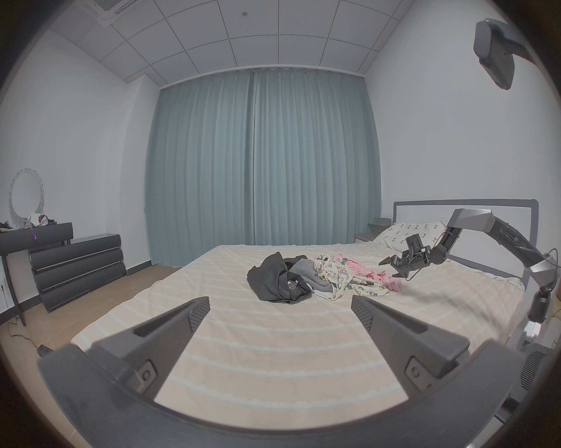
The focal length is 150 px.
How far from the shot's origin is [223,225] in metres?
1.812

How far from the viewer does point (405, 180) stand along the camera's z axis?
1311 mm

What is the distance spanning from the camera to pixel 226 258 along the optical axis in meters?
1.098

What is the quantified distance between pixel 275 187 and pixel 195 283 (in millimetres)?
1370

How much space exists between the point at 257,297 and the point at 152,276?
185.0 centimetres

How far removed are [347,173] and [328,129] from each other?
61.6cm

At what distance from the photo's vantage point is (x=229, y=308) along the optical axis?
503 millimetres

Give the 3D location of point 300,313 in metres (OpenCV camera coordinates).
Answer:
(0.071, 0.315, 0.478)

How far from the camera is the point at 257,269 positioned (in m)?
0.697

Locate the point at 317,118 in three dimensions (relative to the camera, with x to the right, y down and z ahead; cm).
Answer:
(48.8, -136.8, 169.3)

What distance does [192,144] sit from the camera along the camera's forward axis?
5.599 feet

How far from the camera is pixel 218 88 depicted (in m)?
1.631

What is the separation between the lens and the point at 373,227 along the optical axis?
1.790 metres

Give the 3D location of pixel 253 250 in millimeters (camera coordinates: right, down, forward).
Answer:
(-234, 241, 1340)

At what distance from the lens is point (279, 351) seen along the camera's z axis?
314 mm

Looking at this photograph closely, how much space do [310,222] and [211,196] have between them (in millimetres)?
1262

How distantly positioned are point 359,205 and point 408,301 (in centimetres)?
156.5

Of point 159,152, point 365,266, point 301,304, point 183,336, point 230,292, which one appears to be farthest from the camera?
point 159,152

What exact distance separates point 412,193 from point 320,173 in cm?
105.7

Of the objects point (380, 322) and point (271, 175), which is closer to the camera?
point (380, 322)

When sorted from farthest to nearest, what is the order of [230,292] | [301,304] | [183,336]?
1. [230,292]
2. [301,304]
3. [183,336]

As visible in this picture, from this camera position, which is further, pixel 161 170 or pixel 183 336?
pixel 161 170

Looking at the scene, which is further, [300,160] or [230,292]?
[300,160]
